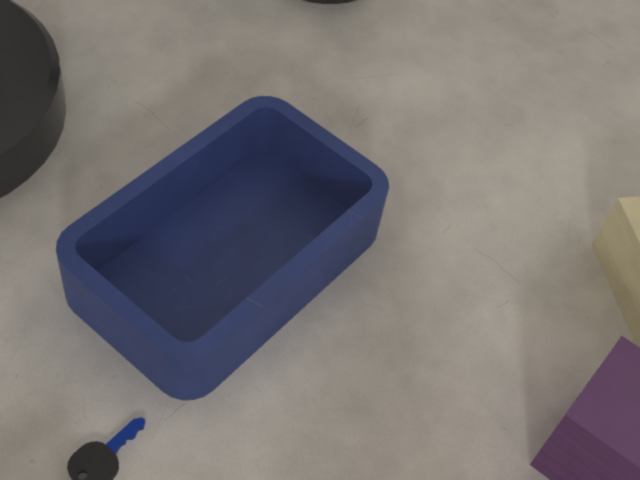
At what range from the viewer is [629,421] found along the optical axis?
350 millimetres

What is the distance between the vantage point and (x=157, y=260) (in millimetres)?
424

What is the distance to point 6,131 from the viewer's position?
0.42 m

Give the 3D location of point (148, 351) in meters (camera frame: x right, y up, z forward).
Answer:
(-0.069, -0.045, 0.370)

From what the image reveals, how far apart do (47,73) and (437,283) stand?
21.3 centimetres

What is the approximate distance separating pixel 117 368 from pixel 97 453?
0.132 ft

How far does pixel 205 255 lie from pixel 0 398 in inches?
4.31

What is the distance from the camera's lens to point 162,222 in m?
0.44

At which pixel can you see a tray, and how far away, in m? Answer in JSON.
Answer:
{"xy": [221, 244], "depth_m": 0.434}

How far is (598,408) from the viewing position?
1.156 feet

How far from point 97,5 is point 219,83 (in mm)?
92

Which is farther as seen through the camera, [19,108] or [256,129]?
[256,129]

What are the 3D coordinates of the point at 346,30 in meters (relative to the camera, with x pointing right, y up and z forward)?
(0.016, 0.123, 0.539)

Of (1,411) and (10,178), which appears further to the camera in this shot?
(10,178)

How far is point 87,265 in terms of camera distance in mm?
381

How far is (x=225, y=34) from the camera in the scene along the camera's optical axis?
0.53 meters

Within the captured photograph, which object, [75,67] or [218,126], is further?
[75,67]

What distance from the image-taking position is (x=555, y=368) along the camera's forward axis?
16.40 inches
